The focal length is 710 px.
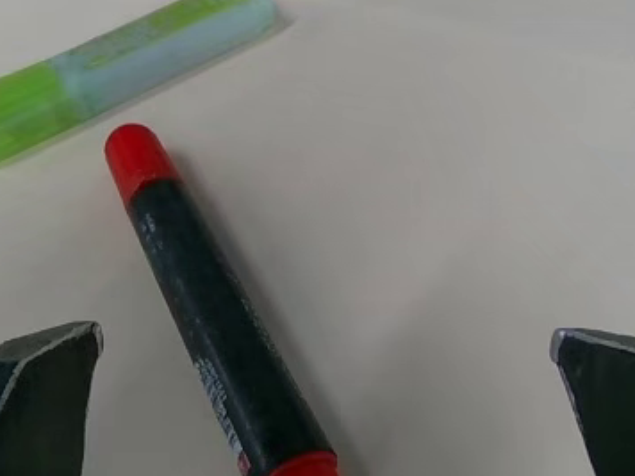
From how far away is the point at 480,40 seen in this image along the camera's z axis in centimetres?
25.8

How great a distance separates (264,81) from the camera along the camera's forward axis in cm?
25.3

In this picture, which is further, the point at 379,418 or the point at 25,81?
the point at 25,81

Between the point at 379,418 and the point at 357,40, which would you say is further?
the point at 357,40

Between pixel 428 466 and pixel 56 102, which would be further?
pixel 56 102

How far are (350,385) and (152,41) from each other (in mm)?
155

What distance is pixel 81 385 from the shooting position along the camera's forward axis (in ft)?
0.298

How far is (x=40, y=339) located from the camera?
90mm

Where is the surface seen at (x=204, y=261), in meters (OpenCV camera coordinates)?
(-0.030, 0.006, 0.189)

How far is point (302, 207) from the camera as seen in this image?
8.35 inches

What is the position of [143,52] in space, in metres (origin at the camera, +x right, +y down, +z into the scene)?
(-0.063, -0.068, 0.257)

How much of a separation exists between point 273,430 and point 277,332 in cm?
3.6

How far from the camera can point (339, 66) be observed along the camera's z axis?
0.838 feet

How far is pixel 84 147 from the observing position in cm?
23.8

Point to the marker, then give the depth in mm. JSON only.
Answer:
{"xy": [222, 320], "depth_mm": 175}

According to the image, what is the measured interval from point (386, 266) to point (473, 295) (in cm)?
2.5

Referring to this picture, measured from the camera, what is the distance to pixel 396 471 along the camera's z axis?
6.25 inches

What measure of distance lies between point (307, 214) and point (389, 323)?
4.4 centimetres
